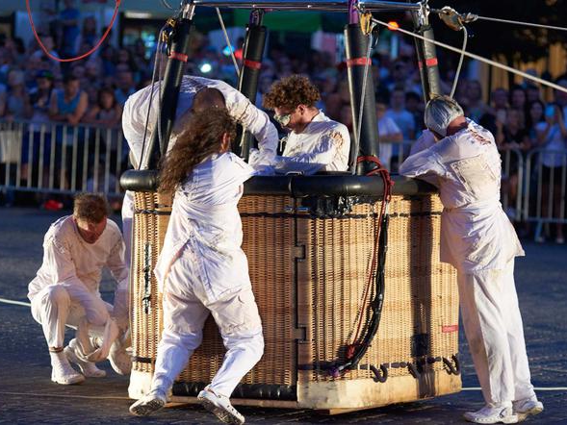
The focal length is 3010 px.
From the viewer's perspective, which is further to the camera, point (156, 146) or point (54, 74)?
point (54, 74)

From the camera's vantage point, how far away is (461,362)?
20.4 metres

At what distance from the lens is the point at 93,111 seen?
3873cm

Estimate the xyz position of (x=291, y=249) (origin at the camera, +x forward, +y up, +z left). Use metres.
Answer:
(15.76, -0.19, -0.04)

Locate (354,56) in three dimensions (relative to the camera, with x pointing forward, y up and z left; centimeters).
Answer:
(1684, 88, -40)

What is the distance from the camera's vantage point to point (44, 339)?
21.1 metres

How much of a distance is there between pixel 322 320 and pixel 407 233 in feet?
3.13

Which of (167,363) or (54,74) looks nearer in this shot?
(167,363)

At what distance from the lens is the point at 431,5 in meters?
40.5

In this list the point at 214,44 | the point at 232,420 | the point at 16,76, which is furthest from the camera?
the point at 214,44

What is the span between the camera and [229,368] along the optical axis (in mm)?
15251

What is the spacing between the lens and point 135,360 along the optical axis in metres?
16.7

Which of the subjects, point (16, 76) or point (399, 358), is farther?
point (16, 76)

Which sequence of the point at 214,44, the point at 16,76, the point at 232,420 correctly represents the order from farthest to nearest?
the point at 214,44 → the point at 16,76 → the point at 232,420

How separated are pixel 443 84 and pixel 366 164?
76.6 ft

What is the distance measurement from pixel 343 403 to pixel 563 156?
2027 centimetres

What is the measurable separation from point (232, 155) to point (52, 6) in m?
31.5

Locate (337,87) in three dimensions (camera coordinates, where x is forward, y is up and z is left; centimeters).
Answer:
(3775, 156, -68)

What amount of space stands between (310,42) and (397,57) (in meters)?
6.43

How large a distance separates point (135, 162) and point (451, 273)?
2156mm

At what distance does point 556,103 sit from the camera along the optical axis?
1461 inches

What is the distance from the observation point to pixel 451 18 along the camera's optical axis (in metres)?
17.3

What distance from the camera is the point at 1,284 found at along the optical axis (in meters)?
26.2
